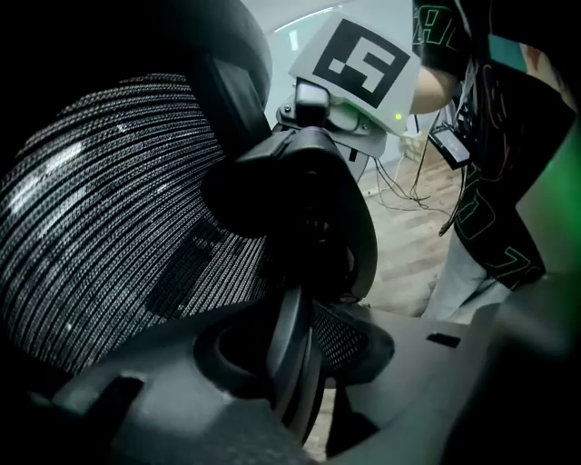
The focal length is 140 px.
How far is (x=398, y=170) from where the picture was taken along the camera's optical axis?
1.509 meters

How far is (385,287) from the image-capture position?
877mm

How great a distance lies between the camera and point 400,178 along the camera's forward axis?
140.5cm

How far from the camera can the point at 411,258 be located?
2.848 feet

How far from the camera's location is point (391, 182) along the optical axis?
57.45 inches

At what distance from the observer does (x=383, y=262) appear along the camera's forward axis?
1.003m

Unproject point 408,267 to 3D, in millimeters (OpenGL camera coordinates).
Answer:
(911, -273, -845)

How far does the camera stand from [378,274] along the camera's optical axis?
969 millimetres

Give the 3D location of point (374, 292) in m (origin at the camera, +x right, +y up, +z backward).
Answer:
(0.643, -0.467, -0.905)

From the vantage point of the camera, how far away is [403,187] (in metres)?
1.303

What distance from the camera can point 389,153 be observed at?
5.450 feet
